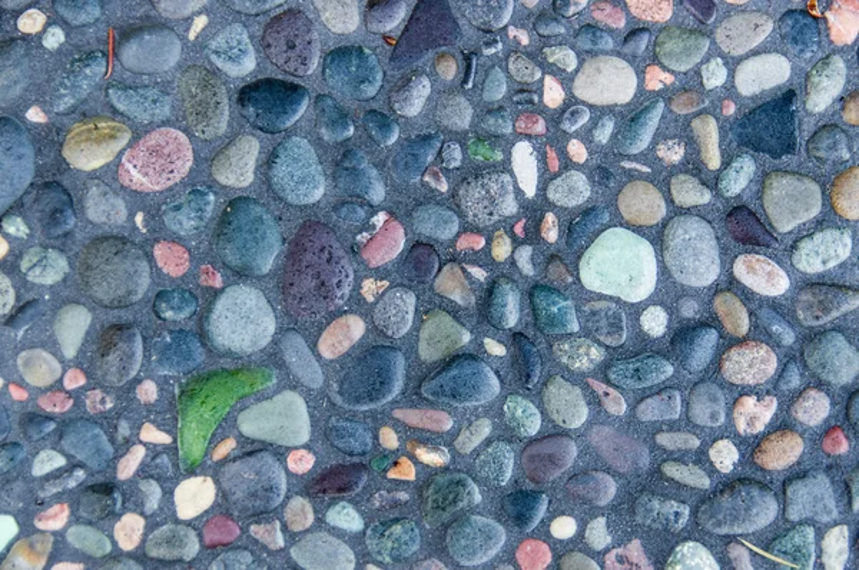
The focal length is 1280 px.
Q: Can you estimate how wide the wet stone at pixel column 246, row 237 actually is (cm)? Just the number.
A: 1.5
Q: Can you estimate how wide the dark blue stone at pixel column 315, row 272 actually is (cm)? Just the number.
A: 1.5
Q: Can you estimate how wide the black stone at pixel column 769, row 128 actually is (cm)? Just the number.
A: 1.4
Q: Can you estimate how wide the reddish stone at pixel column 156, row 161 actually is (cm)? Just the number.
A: 1.2
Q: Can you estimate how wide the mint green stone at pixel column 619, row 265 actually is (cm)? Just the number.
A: 1.7
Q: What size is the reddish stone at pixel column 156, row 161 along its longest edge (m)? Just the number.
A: 0.017
